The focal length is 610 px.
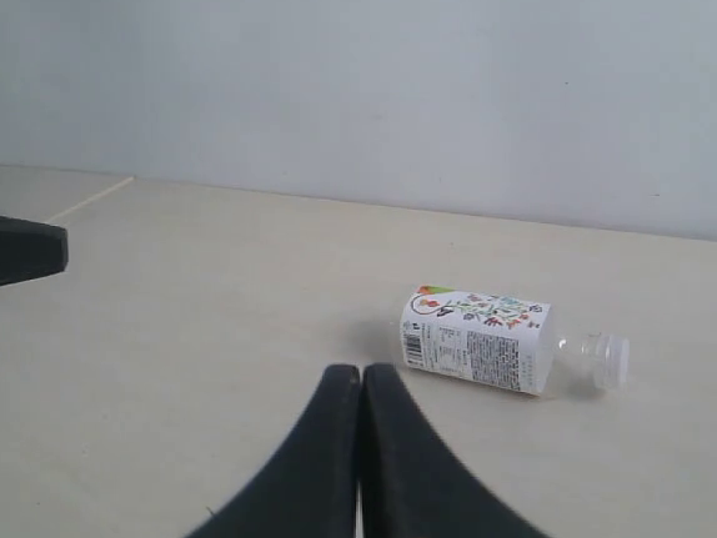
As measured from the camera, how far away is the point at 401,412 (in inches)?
3.81

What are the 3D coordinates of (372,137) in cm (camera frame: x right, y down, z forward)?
(1.9, -16.9, 78.7)

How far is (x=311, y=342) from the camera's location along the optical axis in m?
0.594

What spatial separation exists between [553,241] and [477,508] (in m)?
0.652

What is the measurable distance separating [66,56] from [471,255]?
28.95 inches

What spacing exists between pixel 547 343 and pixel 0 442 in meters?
0.464

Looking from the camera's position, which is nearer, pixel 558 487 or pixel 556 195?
pixel 558 487

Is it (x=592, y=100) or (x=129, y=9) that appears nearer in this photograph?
(x=592, y=100)

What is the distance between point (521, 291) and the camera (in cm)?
61.7

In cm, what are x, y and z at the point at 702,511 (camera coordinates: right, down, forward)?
(21.2, 14.9, 39.1)

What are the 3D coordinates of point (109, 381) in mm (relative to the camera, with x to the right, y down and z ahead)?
(-234, 105, 589)

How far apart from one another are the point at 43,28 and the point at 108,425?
0.727 m

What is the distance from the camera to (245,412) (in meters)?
0.525

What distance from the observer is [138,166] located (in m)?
1.047

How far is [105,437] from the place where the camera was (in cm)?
52.4

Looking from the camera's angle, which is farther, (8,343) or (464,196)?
(464,196)

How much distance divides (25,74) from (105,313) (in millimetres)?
601

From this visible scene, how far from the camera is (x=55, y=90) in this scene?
1038 millimetres

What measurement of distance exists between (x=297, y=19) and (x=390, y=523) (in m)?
0.752

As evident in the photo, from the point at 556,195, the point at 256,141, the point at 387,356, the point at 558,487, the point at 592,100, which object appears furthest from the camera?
the point at 256,141

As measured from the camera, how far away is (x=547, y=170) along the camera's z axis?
0.699 metres

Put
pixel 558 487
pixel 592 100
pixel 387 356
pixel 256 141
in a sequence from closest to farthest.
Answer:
pixel 558 487
pixel 387 356
pixel 592 100
pixel 256 141

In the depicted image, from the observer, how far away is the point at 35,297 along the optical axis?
2.444 ft
